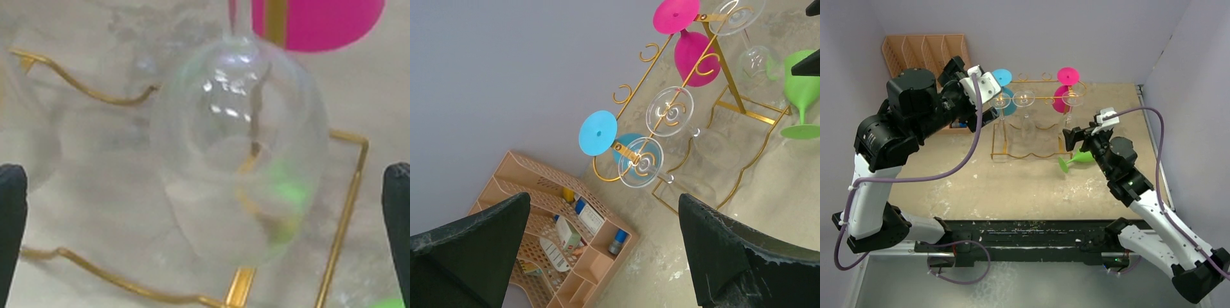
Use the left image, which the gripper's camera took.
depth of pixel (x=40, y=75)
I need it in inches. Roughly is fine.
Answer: Approximately 22 in
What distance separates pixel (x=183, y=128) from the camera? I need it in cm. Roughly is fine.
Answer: Approximately 21 cm
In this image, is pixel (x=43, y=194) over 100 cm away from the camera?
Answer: No
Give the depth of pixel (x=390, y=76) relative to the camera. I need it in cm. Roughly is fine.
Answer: Approximately 52 cm
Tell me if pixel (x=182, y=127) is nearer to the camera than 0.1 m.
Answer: No
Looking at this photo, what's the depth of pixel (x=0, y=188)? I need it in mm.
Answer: Approximately 132 mm
